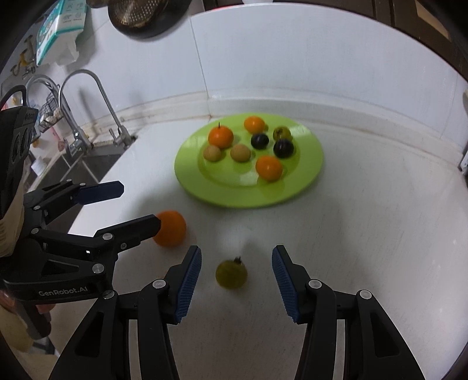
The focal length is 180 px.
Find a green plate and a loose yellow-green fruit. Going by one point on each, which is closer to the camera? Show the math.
Green plate: at (309, 172), depth ~ 20.8 cm
Loose yellow-green fruit: at (230, 274), depth ~ 14.3 cm
Comparison: 14.3 < 20.8
Answer: loose yellow-green fruit
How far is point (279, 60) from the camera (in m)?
0.246
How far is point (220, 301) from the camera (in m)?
0.149
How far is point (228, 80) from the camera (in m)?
0.306
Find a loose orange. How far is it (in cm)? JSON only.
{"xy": [172, 230], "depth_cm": 17.1}
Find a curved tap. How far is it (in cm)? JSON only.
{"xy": [103, 92], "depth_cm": 27.1}
